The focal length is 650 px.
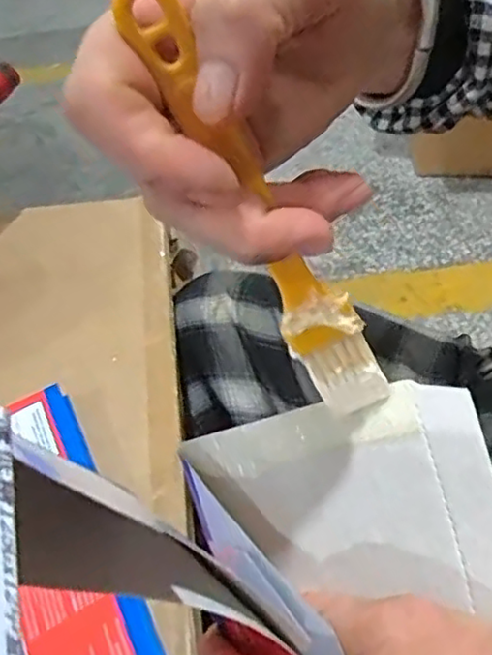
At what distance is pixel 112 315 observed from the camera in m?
0.492

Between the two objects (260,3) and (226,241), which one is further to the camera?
(226,241)

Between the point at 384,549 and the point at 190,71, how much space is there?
161 millimetres

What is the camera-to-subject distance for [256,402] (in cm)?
47.5

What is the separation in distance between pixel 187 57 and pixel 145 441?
0.286m

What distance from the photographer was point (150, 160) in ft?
0.489

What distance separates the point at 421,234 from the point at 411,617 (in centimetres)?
164.6

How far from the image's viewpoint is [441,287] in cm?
157.1

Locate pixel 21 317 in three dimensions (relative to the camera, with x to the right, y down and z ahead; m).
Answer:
(-0.165, -0.009, 0.501)

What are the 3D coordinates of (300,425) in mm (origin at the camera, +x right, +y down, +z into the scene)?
(19, 33, 227)

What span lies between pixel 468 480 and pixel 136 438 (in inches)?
9.66

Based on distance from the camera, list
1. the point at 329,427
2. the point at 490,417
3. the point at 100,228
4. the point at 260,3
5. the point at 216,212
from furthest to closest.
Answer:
1. the point at 100,228
2. the point at 490,417
3. the point at 329,427
4. the point at 216,212
5. the point at 260,3

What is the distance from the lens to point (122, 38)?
152mm

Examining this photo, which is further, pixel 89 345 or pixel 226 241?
pixel 89 345

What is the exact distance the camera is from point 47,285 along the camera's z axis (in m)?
0.527

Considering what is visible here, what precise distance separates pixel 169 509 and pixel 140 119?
0.274m

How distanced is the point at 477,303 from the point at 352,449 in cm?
141.4

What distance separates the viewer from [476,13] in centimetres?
24.0

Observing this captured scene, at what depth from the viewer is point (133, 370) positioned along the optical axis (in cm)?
45.1

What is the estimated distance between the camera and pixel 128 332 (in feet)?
1.566

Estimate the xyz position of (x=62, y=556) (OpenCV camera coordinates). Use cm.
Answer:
(-4.8, 6.0, 18.4)

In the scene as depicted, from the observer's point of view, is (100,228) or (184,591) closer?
(184,591)

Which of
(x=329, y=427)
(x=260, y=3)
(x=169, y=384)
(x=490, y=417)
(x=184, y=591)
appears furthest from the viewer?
(x=169, y=384)
